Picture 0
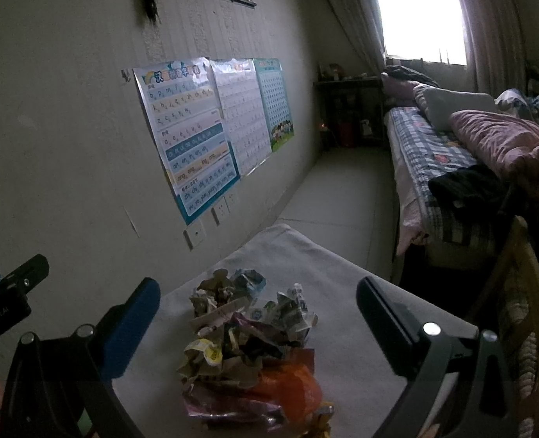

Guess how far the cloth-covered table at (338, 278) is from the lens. 17.7 inches
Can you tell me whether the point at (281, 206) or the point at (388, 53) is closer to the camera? the point at (281, 206)
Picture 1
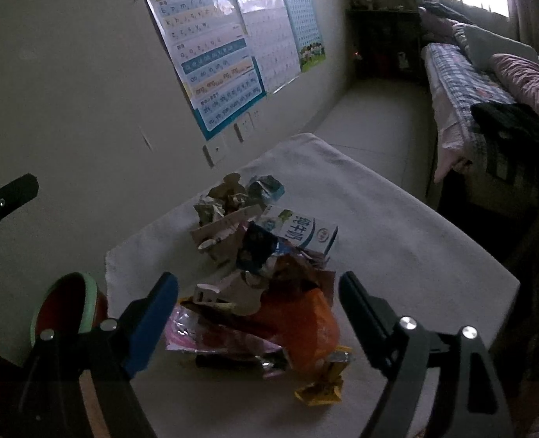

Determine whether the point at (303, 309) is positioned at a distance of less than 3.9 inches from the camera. no
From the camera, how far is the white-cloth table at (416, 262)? 10.7 inches
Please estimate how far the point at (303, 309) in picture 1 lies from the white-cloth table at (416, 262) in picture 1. 6.8 inches
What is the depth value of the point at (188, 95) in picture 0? 30.1 inches
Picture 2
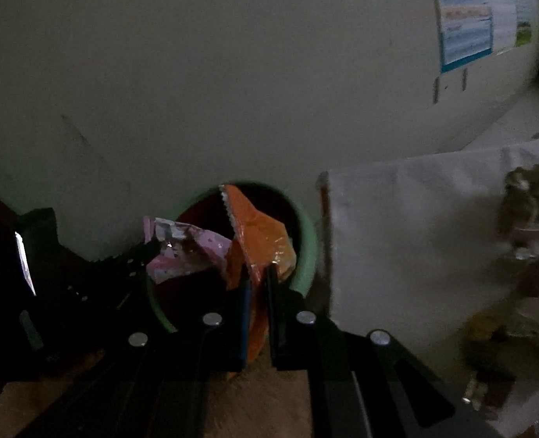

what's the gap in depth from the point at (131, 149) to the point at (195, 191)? 4.4 inches
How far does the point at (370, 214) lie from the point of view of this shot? 10.7 inches
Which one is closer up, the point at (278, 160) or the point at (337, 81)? the point at (337, 81)
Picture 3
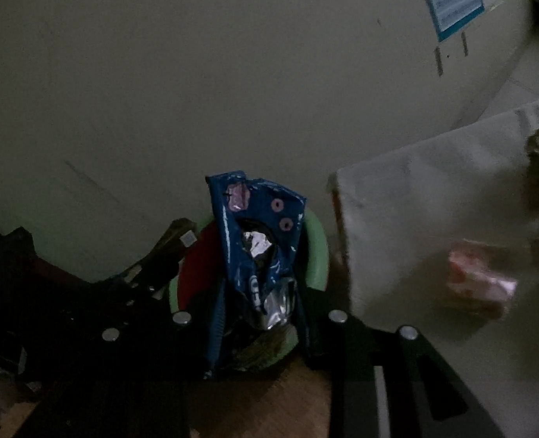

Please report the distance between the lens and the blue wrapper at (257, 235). 4.6 inches
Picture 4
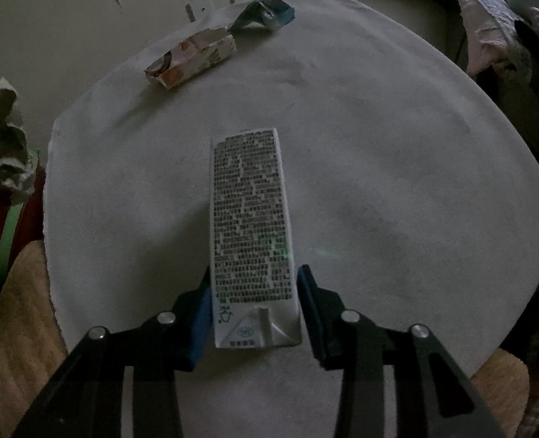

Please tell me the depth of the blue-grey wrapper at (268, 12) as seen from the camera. 7.7 inches
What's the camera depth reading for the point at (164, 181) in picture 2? 16.3 inches
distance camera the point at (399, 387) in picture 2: 1.8 inches
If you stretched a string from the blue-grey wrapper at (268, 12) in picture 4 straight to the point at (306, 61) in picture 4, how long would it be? 3.3 inches
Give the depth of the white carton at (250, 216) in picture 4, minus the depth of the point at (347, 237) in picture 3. -5.9 inches
